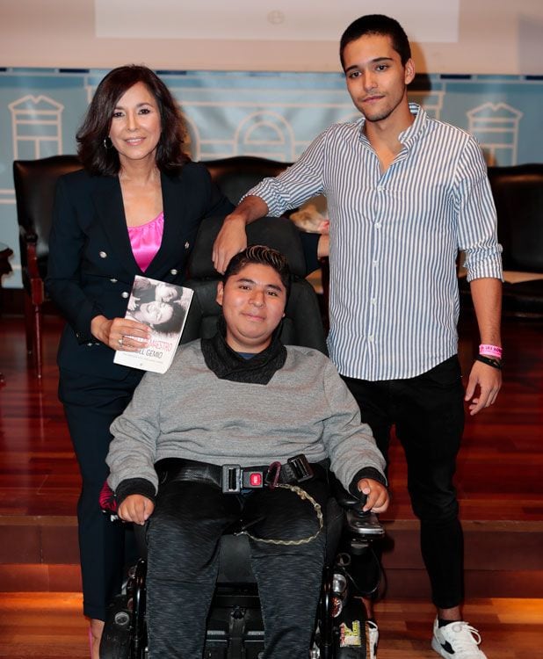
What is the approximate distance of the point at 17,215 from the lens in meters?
5.82

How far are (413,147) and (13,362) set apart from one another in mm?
3321

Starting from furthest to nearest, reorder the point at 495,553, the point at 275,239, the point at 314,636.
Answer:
the point at 495,553, the point at 275,239, the point at 314,636

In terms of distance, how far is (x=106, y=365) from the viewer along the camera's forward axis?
7.45 ft

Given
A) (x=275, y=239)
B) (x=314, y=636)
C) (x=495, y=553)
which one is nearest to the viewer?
(x=314, y=636)

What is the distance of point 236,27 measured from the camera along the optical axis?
5.53 metres

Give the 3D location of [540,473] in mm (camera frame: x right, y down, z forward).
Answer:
(1029, 549, 3418)

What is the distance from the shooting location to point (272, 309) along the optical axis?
7.43 feet

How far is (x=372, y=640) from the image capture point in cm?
235

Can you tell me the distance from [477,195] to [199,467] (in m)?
0.94

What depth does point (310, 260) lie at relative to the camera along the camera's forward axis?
8.23 feet

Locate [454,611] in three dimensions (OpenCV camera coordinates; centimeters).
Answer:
(51, 79, 249)

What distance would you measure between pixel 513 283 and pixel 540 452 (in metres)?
1.22

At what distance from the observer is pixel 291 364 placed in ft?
7.56

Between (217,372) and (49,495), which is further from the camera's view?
(49,495)

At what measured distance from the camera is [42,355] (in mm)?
5004

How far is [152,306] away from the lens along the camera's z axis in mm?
2221

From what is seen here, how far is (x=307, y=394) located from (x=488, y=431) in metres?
1.90

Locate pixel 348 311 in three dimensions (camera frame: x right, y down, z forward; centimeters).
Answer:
(20, -5, 230)

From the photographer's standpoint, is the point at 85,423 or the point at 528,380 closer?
the point at 85,423

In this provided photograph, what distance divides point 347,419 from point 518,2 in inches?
166

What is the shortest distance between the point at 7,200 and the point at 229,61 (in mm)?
1722
